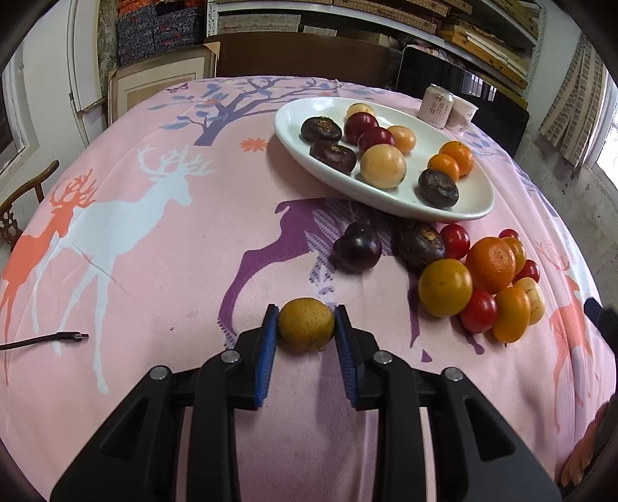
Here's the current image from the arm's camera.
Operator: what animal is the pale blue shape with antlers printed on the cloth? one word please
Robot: deer
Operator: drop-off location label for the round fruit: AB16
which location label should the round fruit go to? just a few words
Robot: location AB16
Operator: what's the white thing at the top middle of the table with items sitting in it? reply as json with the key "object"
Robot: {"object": "plate"}
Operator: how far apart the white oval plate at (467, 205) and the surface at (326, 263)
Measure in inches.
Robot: around 6.6 inches
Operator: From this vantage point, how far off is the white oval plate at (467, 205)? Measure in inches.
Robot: around 7.8 inches
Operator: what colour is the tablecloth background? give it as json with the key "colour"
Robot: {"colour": "pink"}
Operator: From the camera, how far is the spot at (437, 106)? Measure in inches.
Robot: around 14.2 inches
